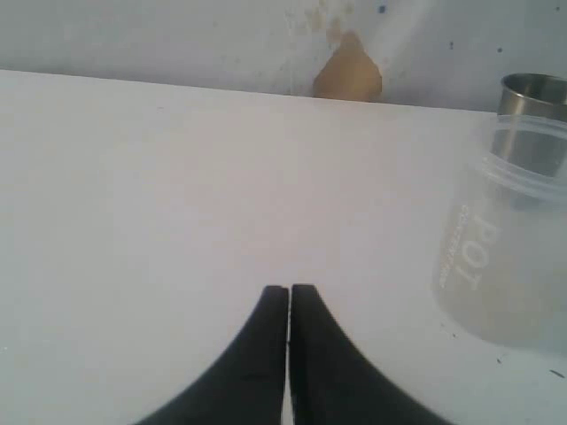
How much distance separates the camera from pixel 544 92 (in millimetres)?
458

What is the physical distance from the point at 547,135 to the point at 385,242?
6.04 inches

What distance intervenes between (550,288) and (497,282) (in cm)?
3.0

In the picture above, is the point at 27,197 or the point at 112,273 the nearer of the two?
the point at 112,273

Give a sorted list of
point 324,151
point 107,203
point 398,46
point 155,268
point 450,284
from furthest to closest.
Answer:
point 398,46
point 324,151
point 107,203
point 155,268
point 450,284

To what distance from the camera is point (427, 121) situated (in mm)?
649

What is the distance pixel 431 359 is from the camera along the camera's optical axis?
0.295 metres

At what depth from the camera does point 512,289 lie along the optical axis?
11.18 inches

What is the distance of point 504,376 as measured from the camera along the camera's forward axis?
0.287m

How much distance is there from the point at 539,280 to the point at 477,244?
0.134ft

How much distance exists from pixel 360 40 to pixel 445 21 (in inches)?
4.92

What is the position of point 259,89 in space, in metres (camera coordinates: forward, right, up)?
(0.728, -0.038, 0.172)

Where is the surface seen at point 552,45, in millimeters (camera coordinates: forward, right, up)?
(662, 406, 222)

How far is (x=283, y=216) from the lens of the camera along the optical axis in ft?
1.385

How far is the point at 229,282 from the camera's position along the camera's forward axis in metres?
0.343

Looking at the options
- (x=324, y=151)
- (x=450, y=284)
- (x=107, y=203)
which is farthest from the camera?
(x=324, y=151)

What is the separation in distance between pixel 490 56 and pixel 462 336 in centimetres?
51.5

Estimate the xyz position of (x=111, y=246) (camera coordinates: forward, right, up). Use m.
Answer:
(0.372, -0.145, -0.045)

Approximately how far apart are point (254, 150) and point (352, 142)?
0.131 metres

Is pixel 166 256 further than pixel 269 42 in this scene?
No

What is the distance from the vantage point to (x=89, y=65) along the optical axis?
722mm

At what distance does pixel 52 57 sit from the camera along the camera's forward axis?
719mm
